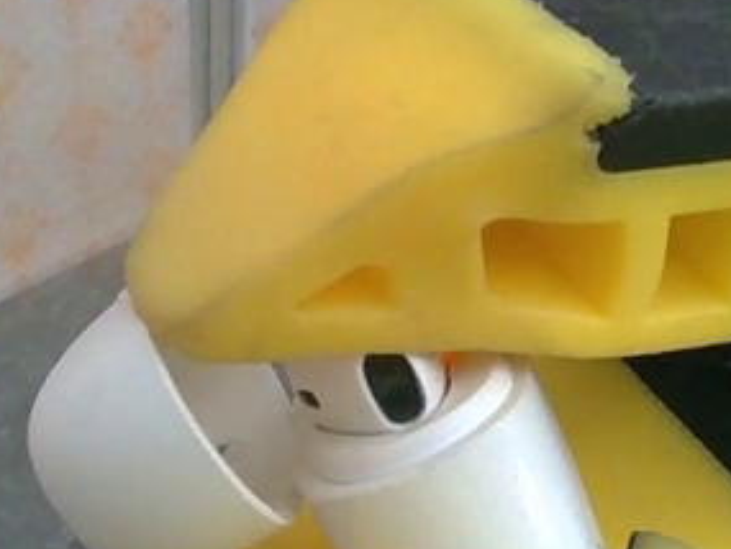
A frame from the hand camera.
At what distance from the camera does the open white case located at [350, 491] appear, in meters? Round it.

0.07 m

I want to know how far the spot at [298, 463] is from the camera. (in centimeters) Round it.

8 cm

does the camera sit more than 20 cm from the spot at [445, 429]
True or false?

False

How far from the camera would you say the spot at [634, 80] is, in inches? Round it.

2 in

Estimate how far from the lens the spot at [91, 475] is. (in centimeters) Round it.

8 cm

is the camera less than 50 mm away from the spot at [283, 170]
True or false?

False

